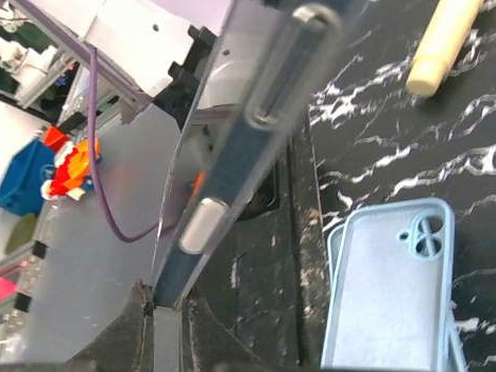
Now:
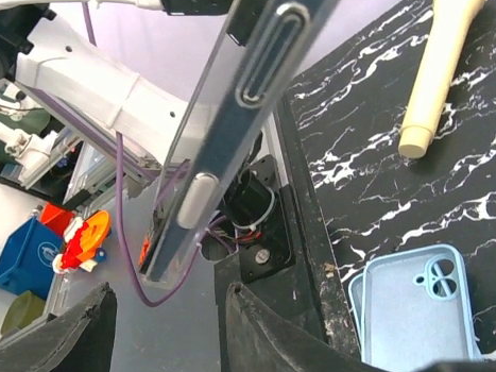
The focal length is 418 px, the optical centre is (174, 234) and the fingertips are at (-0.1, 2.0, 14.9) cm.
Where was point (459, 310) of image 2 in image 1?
[439, 273]
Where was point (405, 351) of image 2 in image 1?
[374, 311]
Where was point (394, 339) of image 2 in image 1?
[366, 298]
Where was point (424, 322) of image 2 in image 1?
[400, 282]
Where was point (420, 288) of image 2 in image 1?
[402, 245]
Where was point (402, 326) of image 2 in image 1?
[376, 285]
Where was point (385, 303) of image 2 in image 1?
[362, 258]
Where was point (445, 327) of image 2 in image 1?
[421, 290]
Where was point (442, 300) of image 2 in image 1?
[423, 260]
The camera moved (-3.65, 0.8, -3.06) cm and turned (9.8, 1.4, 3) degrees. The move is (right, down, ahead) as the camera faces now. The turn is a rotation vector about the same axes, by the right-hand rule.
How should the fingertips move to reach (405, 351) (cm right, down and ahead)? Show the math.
Match in image 1: (374, 311)
Lens distortion: small
Corrected for the turn = (374, 311) rotated by (-9.8, -1.4, -3) degrees = (376, 376)
Parallax in x = 376 − 405 = -29 px
Pixels from centre = 376 − 174 = 202 px
Depth = (focal length × move right − pixels from centre × move ahead) / parallax = (418 × (-3.65) − 202 × (-3.06)) / (-29) = (-1525.7 − (-618.12)) / (-29) = -907.58 / (-29) = 31.3 cm
Right of the camera = (x − centre x) × depth / focal length = (405 − 174) × 31.3 / 418 = 17.3 cm
Down from the camera = (y − centre y) × depth / focal length = (351 − 234) × 31.3 / 418 = 8.8 cm
Offset = (right, down, depth) − fingertips = (17.3, 8.8, 31.3) − (-0.1, 2.0, 14.9) = (17.4, 6.8, 16.4) cm
Is that point where the fingertips would close? no
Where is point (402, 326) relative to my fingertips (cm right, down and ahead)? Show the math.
Match in image 1: (376, 285)
Lens distortion: small
Corrected for the turn = (376, 285) rotated by (-9.8, -1.4, -3) degrees = (374, 348)
Parallax in x = 374 − 402 = -28 px
Pixels from centre = 374 − 174 = 200 px
Depth = (focal length × move right − pixels from centre × move ahead) / parallax = (418 × (-3.65) − 200 × (-3.06)) / (-28) = (-1525.7 − (-612)) / (-28) = -913.7 / (-28) = 32.6 cm
Right of the camera = (x − centre x) × depth / focal length = (402 − 174) × 32.6 / 418 = 17.8 cm
Down from the camera = (y − centre y) × depth / focal length = (326 − 234) × 32.6 / 418 = 7.2 cm
Offset = (right, down, depth) − fingertips = (17.8, 7.2, 32.6) − (-0.1, 2.0, 14.9) = (17.9, 5.2, 17.7) cm
Is that point where the fingertips would close? no
